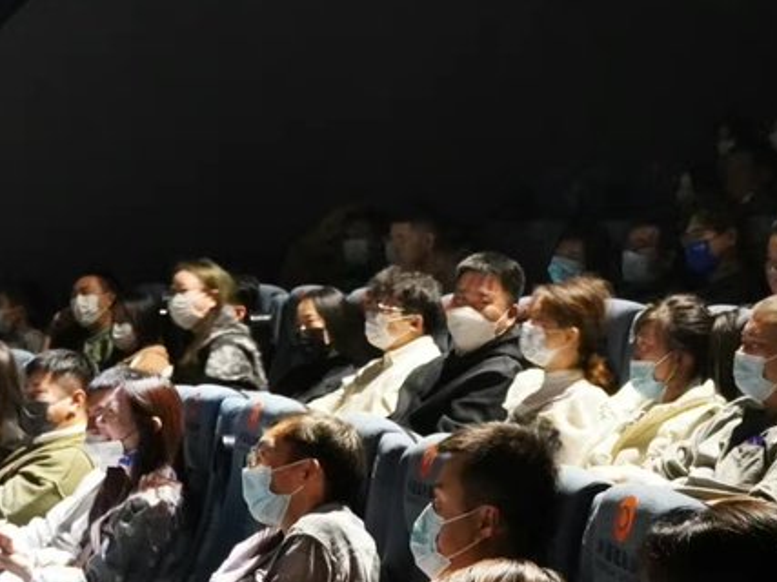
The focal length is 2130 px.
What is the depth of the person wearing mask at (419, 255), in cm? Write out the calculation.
Endpoints: (392, 221), (446, 289)
True span ≈ 29.0 cm
Span in the image = √((446 - 392)² + (289 - 221)²) = 87 px
Depth = focal length · true span / span in the image = 2130 · 29.0 / 87 = 710.0 cm
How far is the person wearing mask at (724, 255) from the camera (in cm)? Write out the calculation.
Endpoints: (720, 206), (720, 303)
True span ≈ 26.8 cm
Span in the image = 303 - 206 = 97 px
Depth = focal length · true span / span in the image = 2130 · 26.8 / 97 = 588.5 cm
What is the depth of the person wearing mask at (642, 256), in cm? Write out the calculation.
Endpoints: (645, 222), (645, 301)
True span ≈ 24.1 cm
Span in the image = 301 - 222 = 79 px
Depth = focal length · true span / span in the image = 2130 · 24.1 / 79 = 649.8 cm
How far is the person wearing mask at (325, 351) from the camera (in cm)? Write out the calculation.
Endpoints: (310, 286), (310, 403)
True span ≈ 34.8 cm
Span in the image = 403 - 286 = 117 px
Depth = focal length · true span / span in the image = 2130 · 34.8 / 117 = 633.5 cm
